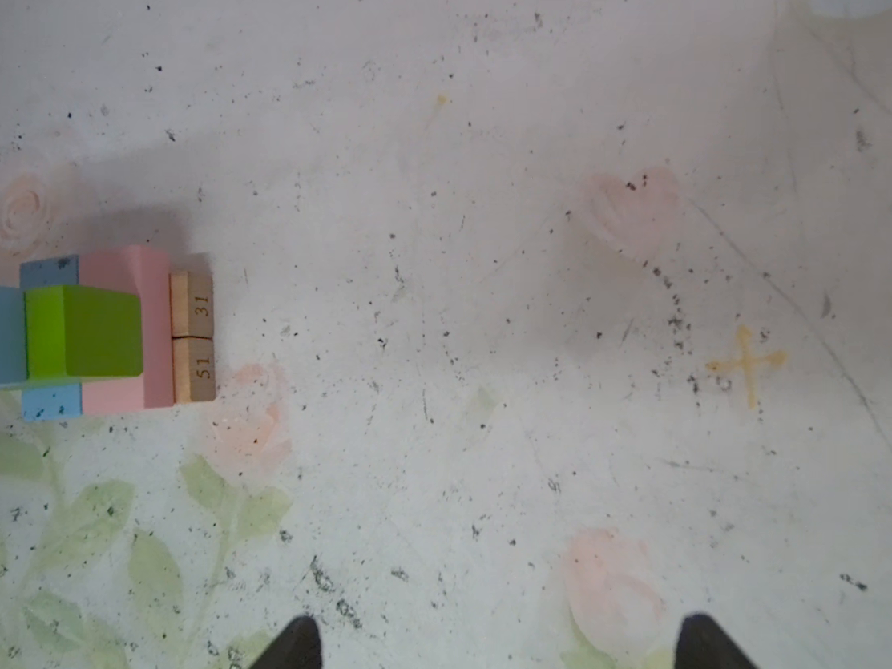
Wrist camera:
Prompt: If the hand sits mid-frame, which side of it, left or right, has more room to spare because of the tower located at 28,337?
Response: right

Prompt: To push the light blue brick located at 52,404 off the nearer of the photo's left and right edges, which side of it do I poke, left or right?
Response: right

